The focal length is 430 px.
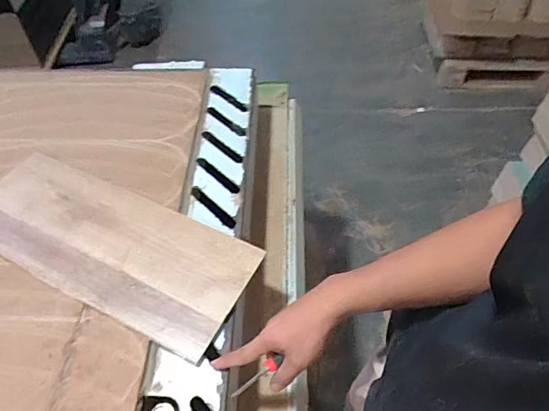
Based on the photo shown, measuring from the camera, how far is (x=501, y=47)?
2.147 m

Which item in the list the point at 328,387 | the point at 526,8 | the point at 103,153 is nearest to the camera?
the point at 103,153

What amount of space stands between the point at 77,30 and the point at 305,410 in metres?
2.421

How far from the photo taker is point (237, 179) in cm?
84.1

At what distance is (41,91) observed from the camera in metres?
1.000

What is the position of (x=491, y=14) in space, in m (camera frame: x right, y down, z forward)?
(1.024, -0.904, 2.066)

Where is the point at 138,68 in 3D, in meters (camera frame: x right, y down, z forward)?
(-0.340, -0.341, 1.074)

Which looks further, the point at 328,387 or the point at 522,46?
the point at 522,46

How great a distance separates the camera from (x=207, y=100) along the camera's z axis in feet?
3.257

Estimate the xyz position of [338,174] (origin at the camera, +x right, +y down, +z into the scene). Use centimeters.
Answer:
(29.7, -14.3, 202.2)

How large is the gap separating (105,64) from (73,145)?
1981 mm

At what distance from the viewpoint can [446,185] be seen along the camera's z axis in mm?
1989

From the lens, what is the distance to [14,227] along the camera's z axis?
2.457 ft

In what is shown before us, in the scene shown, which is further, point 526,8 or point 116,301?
point 526,8

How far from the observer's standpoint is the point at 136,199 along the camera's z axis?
79.2 cm

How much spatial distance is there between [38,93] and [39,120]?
92 mm

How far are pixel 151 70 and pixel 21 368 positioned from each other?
0.732m

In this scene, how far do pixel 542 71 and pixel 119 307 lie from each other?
2335 millimetres

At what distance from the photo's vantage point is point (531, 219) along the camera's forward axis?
31.9 cm

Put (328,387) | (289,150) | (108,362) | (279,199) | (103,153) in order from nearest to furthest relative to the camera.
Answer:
(108,362), (103,153), (279,199), (289,150), (328,387)

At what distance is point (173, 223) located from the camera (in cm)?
75.9

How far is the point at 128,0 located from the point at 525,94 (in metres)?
2.144

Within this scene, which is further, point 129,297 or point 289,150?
point 289,150
